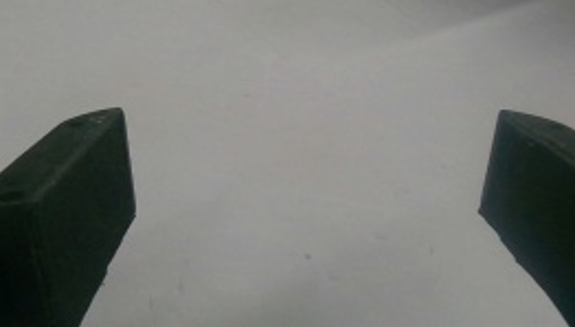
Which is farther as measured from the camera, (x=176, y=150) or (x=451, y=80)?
(x=451, y=80)

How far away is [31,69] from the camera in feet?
0.69

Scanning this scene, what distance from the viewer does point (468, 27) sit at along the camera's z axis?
0.27 metres

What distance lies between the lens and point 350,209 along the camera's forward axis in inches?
6.67

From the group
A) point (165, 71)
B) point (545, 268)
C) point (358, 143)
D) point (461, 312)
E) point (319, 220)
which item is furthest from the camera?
point (165, 71)

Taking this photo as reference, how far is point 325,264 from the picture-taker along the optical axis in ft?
0.50

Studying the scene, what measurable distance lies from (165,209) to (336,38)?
0.14 m

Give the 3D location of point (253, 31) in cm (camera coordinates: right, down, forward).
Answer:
(-1.8, -6.9, 24.8)

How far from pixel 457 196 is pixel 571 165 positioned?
0.10 metres

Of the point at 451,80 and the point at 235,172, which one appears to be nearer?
the point at 235,172

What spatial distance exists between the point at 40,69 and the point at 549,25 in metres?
0.28

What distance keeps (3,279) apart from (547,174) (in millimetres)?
92

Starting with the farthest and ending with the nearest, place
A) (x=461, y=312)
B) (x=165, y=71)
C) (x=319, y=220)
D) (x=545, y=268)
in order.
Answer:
1. (x=165, y=71)
2. (x=319, y=220)
3. (x=461, y=312)
4. (x=545, y=268)

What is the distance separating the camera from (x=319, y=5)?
274mm

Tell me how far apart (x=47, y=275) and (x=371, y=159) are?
13.8 cm

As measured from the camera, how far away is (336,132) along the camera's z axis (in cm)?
19.8

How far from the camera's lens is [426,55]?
0.807 feet

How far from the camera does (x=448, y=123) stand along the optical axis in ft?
0.68

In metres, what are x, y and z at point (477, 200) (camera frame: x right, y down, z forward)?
(0.071, 0.014, 0.178)

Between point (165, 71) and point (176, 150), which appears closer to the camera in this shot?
point (176, 150)

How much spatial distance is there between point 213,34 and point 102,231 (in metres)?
0.17

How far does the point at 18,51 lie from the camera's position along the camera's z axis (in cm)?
22.0

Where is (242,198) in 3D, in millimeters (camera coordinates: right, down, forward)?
(-16, 12, 168)
